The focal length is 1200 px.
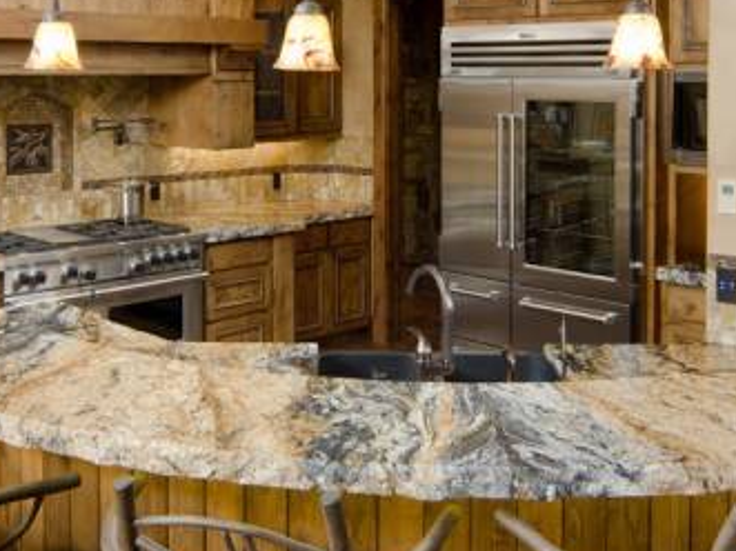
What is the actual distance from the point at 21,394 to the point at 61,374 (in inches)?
6.5

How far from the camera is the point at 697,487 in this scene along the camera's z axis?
1886 mm

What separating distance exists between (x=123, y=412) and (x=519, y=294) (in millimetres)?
3671

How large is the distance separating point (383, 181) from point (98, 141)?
1830mm

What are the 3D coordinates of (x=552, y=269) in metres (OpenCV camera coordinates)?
(0.83, -0.03, 5.49)

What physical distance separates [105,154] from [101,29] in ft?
3.36

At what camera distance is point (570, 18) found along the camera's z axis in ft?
17.5

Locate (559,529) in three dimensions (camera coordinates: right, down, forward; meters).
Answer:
(0.36, 0.48, 2.28)

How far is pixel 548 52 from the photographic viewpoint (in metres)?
5.42

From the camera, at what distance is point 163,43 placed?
5982 mm

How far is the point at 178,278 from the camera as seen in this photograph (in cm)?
595

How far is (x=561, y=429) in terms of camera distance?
208 cm

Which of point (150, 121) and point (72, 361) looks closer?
point (72, 361)

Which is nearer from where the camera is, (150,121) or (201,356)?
(201,356)

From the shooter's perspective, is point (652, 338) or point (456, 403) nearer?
point (456, 403)

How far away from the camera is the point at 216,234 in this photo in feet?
20.1

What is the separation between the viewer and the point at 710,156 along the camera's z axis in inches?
159

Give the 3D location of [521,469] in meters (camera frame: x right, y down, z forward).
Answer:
(0.24, 0.30, 1.89)

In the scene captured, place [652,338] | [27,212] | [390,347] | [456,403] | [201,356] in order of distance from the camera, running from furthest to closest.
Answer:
[390,347] > [27,212] > [652,338] > [201,356] > [456,403]

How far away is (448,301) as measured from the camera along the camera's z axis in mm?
3369

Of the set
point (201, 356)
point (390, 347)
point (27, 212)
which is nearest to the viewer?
point (201, 356)

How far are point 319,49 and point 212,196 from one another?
14.9 feet

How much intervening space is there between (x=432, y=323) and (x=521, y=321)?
2.38 metres
